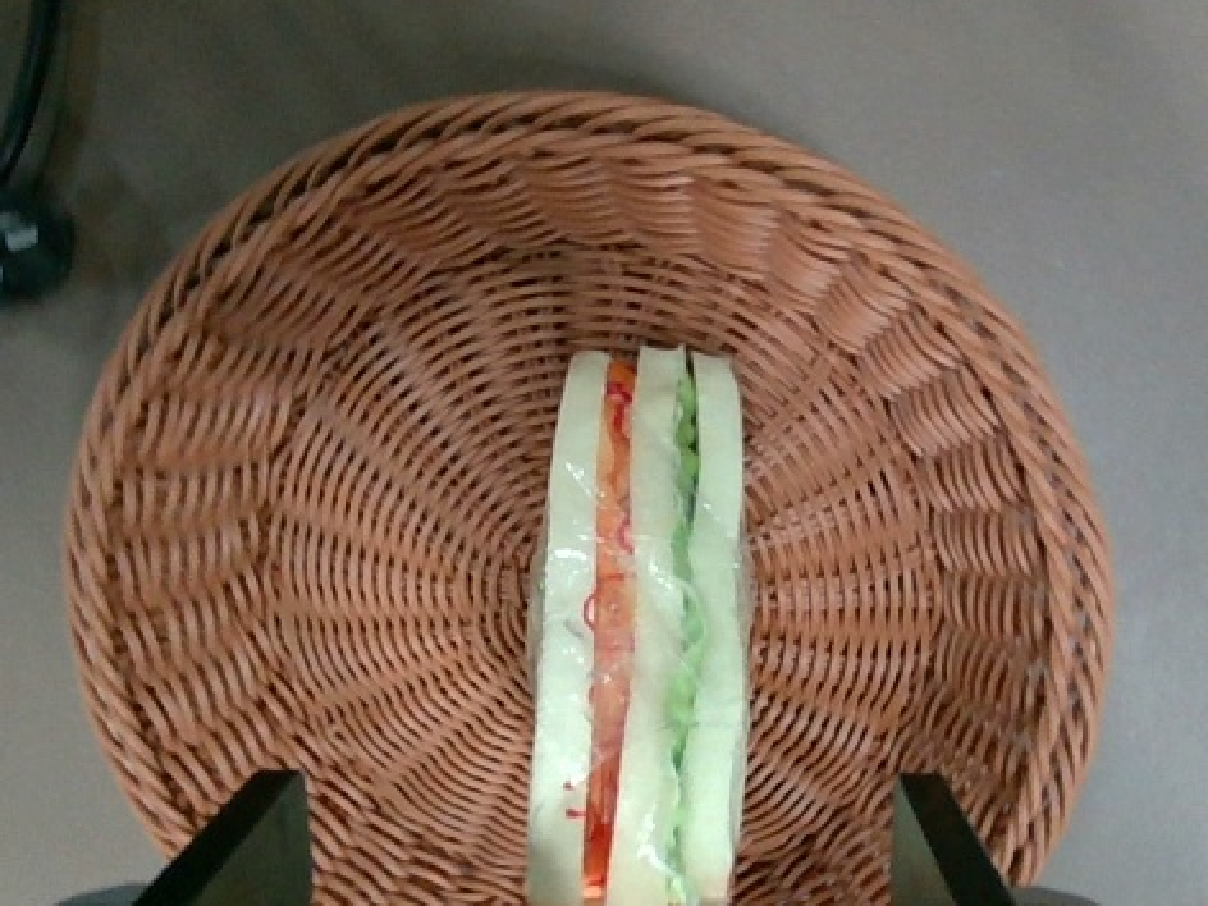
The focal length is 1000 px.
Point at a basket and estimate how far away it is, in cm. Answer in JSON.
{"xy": [308, 482], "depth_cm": 31.1}
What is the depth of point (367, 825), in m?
0.328
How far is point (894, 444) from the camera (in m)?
0.298
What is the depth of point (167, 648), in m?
0.301
